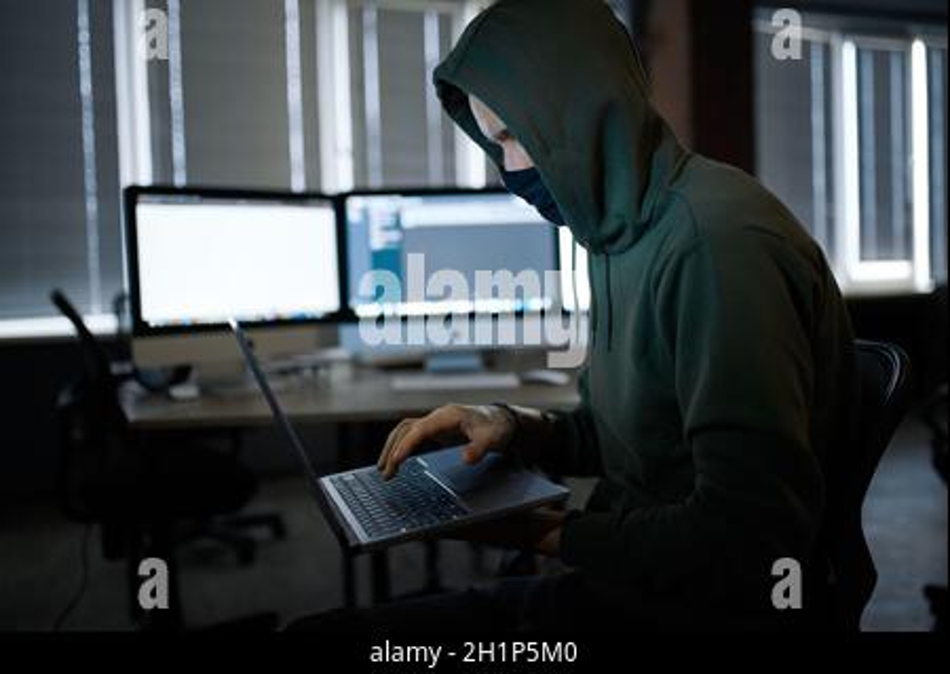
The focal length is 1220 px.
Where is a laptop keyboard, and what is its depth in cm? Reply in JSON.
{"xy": [395, 499], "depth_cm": 128.1}
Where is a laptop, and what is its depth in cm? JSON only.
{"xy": [412, 489], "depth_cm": 130.6}
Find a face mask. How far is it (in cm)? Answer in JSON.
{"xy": [533, 193], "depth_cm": 144.5}
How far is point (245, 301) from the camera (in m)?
2.14
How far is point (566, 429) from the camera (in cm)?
147.5
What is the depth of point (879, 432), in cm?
122.4
